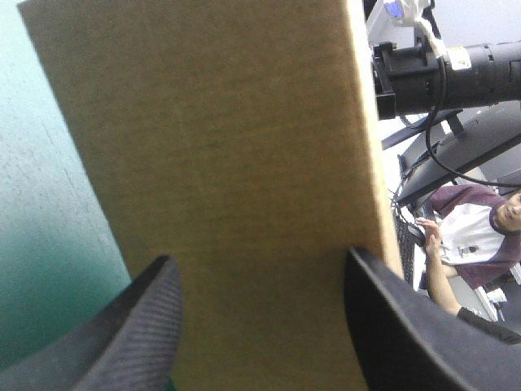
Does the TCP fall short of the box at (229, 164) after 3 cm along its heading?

No

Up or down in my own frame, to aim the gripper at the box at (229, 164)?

Up

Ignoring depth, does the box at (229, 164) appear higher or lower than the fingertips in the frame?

Higher

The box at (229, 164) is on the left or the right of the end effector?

left

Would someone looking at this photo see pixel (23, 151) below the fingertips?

No

